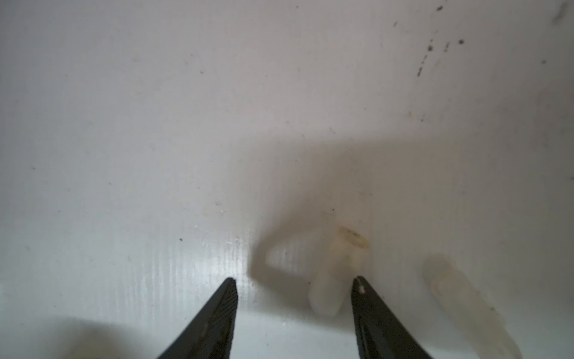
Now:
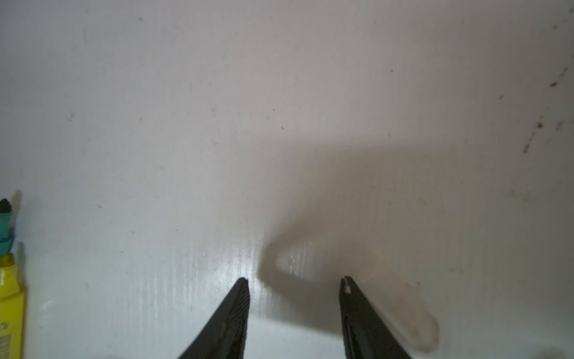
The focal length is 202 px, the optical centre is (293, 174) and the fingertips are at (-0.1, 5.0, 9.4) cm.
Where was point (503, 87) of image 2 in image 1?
[398, 16]
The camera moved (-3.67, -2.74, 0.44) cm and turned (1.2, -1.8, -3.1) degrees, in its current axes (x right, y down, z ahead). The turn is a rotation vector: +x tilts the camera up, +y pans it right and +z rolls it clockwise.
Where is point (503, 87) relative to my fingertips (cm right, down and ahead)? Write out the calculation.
Same point in image 1: (398, 16)
Lens distortion: small
Corrected for the turn = (398, 16) rotated by (-1.2, 1.8, 3.1) degrees = (413, 26)
Parallax in x = 413 - 503 = -90 px
Pixels from centre = 413 - 293 = 120 px
Depth = (focal length × move right - pixels from centre × move ahead) / parallax = (202 × (-3.67) - 120 × 0.44) / (-90) = (-741.34 - 52.8) / (-90) = -794.14 / (-90) = 8.8 cm
Right of the camera ≈ 9.2 cm
Down from the camera ≈ -3.6 cm
Offset = (right, down, depth) - fingertips = (9.2, -3.6, 8.8) - (-0.1, 5.0, 9.4) = (9.3, -8.6, -0.6) cm
Is that point where the fingertips would close? no
